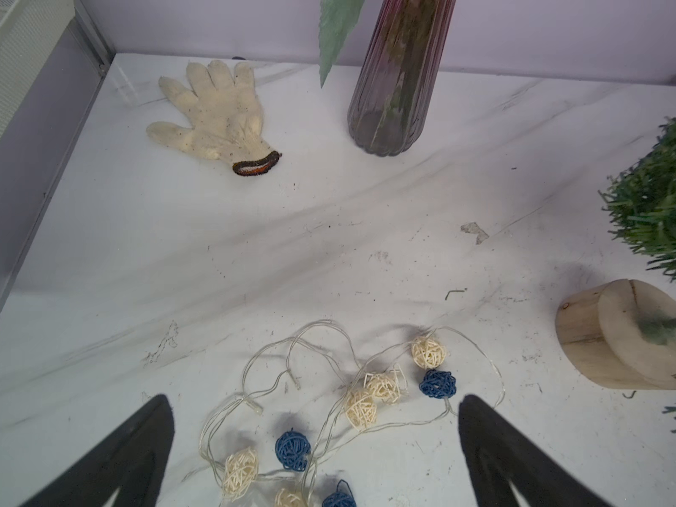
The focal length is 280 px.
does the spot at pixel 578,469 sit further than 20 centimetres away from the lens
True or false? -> True.
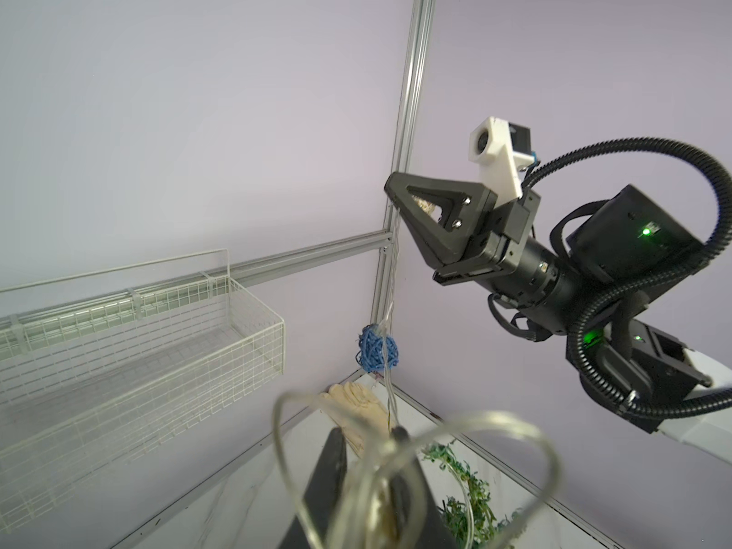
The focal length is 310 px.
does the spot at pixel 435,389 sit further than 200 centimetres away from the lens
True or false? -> False.
